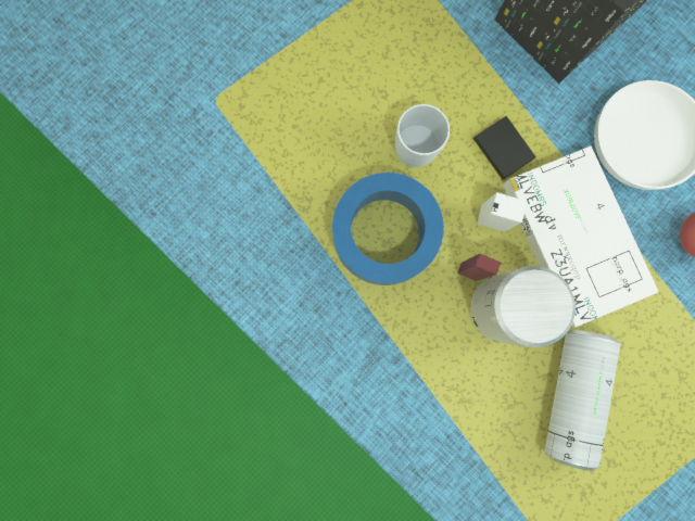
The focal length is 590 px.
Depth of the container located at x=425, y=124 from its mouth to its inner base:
0.053 m
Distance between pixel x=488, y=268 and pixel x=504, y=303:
0.042 m
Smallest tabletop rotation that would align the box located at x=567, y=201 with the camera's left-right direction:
68 degrees
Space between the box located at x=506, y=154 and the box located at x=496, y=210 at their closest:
0.033 m
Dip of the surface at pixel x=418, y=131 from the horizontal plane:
1 degree
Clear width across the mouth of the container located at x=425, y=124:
0.050 m
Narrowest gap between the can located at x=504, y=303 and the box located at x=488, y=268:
0.005 m
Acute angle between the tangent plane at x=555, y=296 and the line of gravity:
90 degrees
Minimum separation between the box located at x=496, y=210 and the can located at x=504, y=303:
0.048 m
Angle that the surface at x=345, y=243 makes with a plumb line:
90 degrees
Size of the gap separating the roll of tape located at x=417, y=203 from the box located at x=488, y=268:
0.033 m
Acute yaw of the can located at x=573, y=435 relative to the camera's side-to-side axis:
78 degrees
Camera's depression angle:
84 degrees
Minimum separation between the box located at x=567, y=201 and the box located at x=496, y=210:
0.006 m
